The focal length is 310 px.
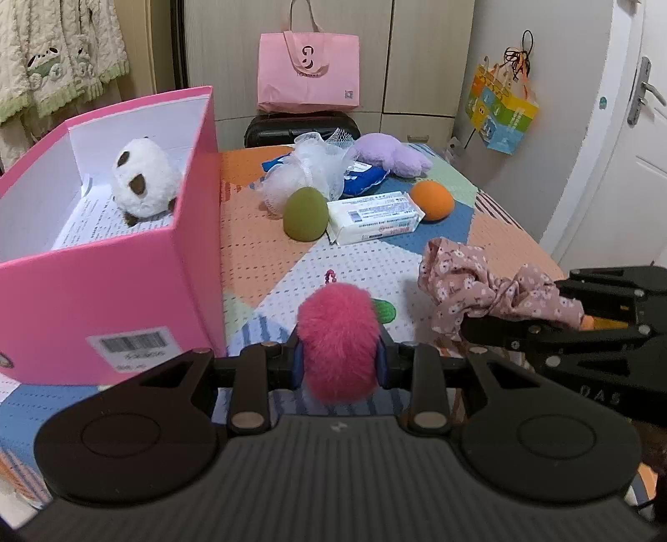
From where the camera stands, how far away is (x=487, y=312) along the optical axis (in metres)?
0.157

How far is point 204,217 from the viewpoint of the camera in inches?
7.12

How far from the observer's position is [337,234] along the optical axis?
263 mm

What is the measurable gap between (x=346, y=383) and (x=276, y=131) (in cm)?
87.0

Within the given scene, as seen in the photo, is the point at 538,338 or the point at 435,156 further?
the point at 435,156

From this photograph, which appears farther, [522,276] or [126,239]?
[522,276]

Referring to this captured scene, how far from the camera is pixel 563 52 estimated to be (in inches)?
21.30

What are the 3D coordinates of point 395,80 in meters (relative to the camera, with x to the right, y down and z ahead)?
(0.218, -0.652, 1.006)

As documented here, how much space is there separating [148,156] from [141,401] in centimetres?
26.5

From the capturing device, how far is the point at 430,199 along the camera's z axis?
28.3cm

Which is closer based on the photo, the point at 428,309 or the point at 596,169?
the point at 428,309

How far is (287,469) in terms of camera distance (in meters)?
0.046

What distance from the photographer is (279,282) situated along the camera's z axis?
23.3 centimetres

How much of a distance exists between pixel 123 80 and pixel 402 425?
4.332 ft

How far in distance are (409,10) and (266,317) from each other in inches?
44.80

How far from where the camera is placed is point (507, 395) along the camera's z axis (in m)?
0.062

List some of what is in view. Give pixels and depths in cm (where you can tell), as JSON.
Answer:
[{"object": "green felt leaf", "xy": [385, 311]}, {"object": "open pink cardboard box", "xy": [125, 292], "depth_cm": 10.6}, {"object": "green egg-shaped sponge", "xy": [304, 213], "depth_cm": 25.5}, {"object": "white mesh bath pouf", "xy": [304, 175]}, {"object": "orange egg-shaped sponge", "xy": [433, 199], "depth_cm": 28.2}, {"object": "white tissue pack", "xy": [375, 216], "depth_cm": 26.7}]

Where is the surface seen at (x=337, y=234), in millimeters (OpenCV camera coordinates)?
(0, -19, 265)
